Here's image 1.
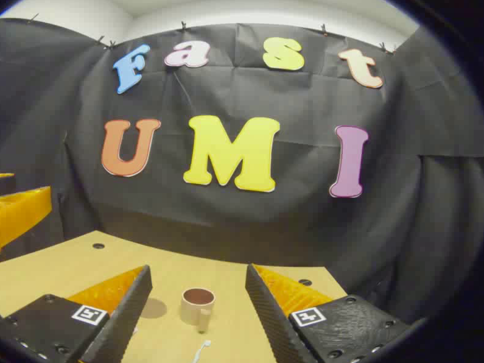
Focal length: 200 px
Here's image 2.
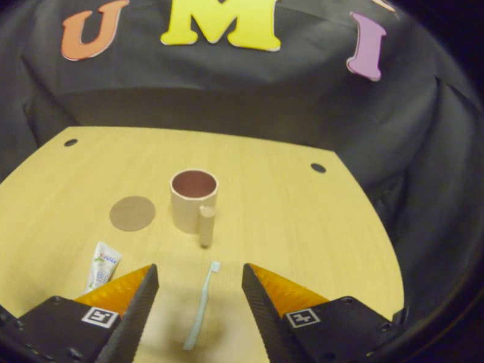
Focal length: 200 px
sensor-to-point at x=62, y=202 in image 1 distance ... 741 millimetres
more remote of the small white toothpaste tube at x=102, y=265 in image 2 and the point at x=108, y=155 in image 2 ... The point at x=108, y=155 in image 2
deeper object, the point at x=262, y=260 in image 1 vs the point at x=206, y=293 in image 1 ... The point at x=262, y=260 in image 1
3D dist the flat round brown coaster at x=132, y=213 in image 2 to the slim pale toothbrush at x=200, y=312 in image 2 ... 241 millimetres
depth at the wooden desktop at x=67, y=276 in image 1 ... 359 millimetres
